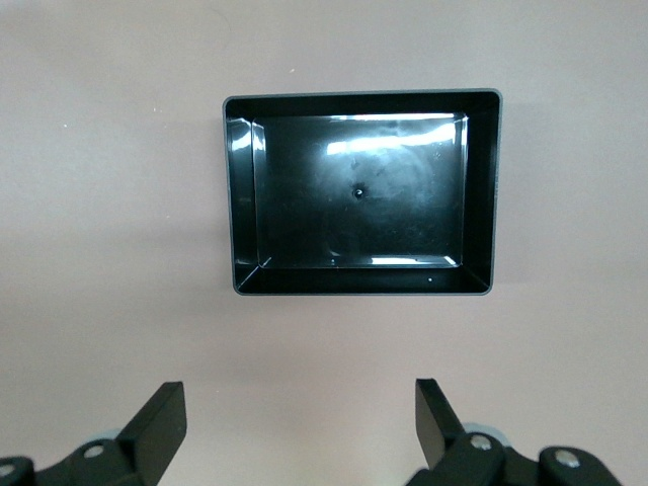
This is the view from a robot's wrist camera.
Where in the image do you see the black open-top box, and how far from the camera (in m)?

(359, 203), 0.564 metres

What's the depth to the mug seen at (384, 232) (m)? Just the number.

not visible

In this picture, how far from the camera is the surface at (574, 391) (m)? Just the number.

0.592

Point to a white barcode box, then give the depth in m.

not in view

